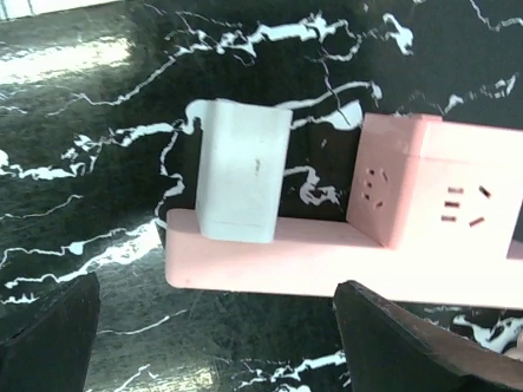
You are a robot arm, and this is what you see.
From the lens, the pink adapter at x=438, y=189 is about 0.197 m away.
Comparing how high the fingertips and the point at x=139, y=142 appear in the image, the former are lower.
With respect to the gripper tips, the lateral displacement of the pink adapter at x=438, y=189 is 0.093 m right.
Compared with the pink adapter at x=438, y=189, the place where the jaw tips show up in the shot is lower.
